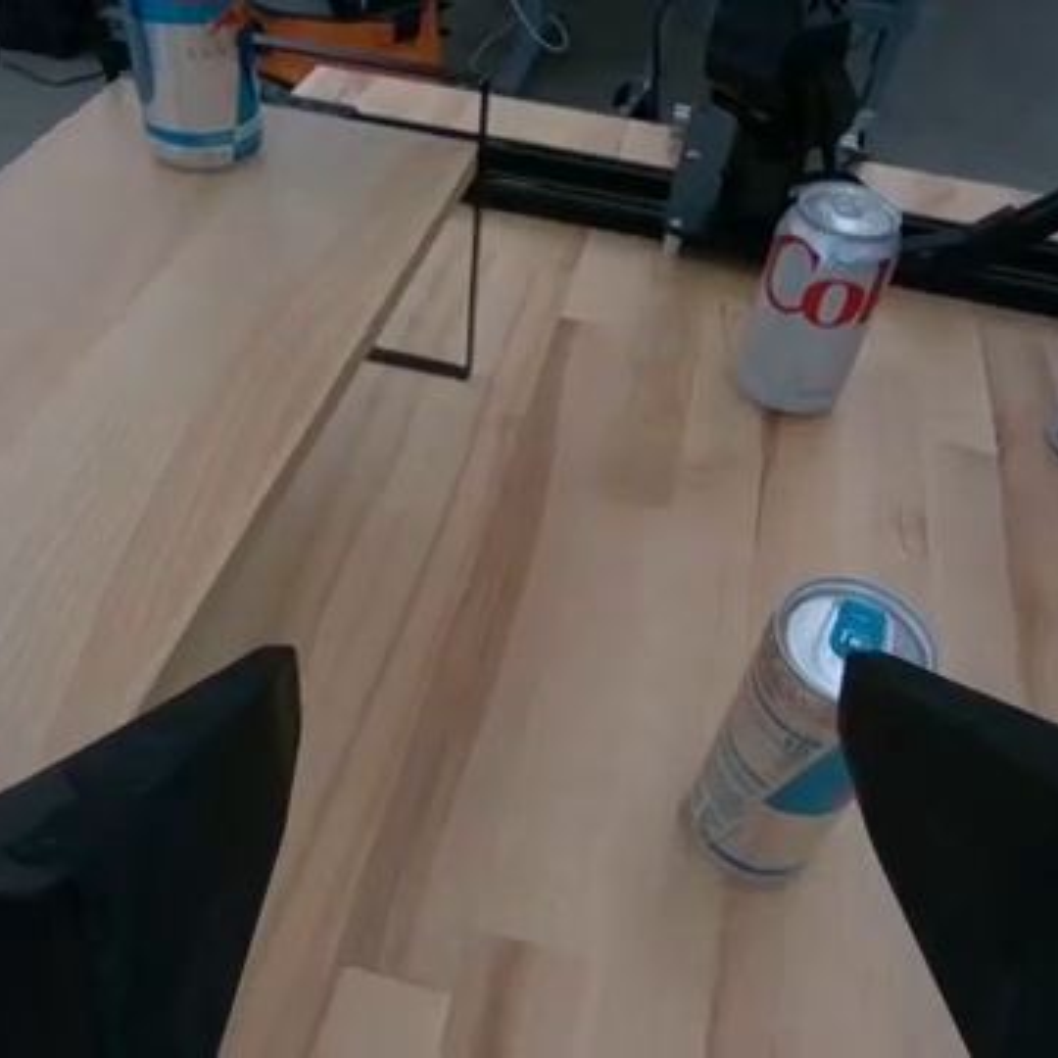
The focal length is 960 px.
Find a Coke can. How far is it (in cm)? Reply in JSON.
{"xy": [839, 230], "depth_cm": 48.9}
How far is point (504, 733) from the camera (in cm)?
42.1
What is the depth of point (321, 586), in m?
0.47
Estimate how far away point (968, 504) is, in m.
0.54
